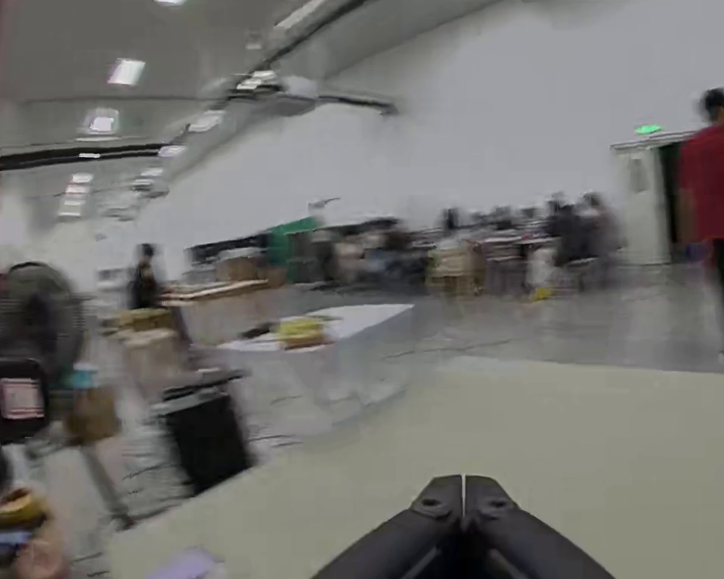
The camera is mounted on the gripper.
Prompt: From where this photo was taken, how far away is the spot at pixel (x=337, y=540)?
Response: Depth: 73.1 centimeters.

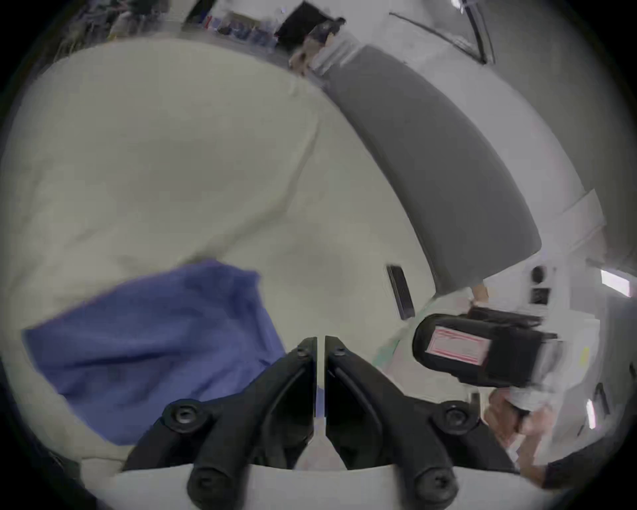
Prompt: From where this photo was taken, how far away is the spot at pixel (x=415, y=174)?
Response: Depth: 70.7 centimeters.

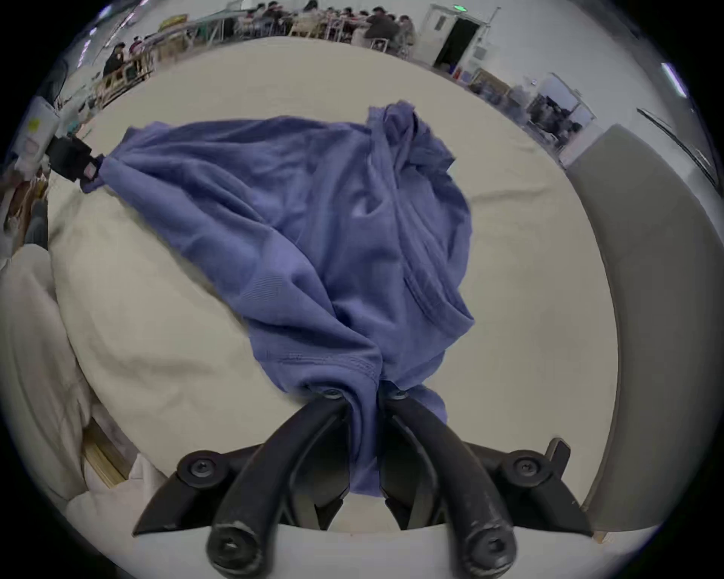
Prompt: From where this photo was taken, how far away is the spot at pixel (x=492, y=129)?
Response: Depth: 42.1 centimeters.

